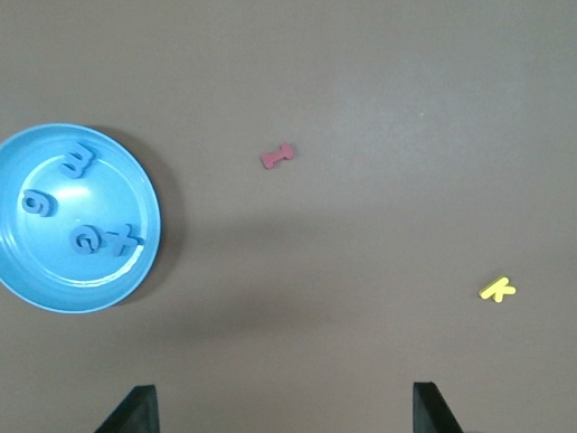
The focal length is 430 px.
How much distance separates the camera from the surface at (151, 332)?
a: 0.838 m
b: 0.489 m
b
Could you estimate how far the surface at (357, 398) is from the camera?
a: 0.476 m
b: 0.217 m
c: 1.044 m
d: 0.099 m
a
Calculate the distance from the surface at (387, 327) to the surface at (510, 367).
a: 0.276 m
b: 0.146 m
b
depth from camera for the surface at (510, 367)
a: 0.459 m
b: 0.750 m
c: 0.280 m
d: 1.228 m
a
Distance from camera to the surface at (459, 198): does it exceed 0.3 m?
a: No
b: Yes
b
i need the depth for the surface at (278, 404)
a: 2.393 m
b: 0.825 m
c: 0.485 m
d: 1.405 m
c
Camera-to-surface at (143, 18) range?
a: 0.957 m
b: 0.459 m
b
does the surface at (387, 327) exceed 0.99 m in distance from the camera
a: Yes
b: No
b
